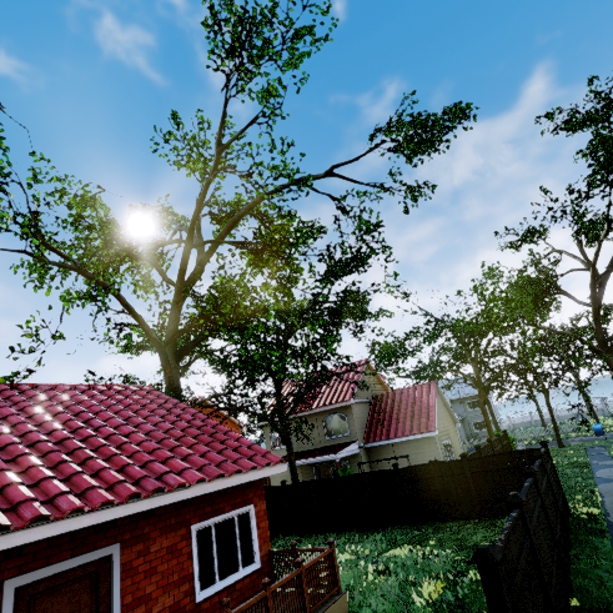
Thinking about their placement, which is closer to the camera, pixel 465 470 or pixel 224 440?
pixel 224 440

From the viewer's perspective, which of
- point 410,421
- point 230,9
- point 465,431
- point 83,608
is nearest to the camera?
point 83,608

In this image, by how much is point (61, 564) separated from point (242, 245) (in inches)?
746

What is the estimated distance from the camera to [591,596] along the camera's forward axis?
8.19 meters

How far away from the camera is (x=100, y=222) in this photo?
790 inches

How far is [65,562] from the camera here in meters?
6.71

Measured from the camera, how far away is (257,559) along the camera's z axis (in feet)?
32.6

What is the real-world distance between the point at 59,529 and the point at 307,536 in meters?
15.1

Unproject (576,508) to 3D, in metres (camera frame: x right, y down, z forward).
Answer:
(10.04, 7.49, 14.46)

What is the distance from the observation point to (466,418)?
2276 inches

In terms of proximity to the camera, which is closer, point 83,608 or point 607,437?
point 83,608

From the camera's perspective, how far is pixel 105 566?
7229mm

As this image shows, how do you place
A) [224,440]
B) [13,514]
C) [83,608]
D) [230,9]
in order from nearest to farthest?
[13,514], [83,608], [224,440], [230,9]

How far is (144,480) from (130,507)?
684mm

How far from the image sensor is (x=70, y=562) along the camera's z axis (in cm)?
677

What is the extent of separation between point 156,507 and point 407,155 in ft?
76.1

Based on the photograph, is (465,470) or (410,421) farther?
(410,421)

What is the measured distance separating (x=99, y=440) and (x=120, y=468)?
121 cm

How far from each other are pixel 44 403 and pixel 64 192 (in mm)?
14728

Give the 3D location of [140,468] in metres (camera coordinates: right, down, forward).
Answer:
(-3.39, 3.33, 8.47)

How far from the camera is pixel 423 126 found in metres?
21.3

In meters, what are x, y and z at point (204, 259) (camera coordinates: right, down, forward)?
(-5.89, -2.79, 23.55)

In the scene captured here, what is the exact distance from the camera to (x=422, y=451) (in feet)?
85.7
